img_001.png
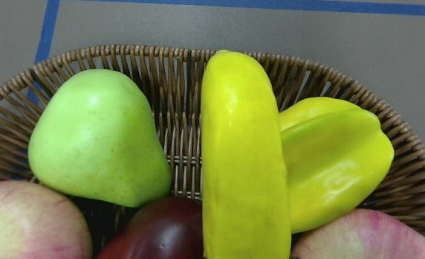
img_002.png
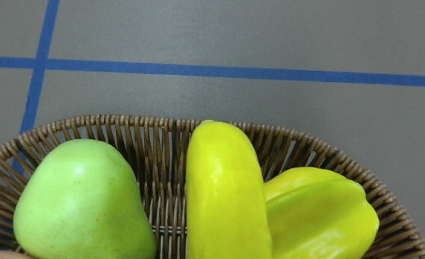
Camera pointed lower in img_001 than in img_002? yes
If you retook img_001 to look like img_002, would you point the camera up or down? up
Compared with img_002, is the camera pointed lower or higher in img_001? lower
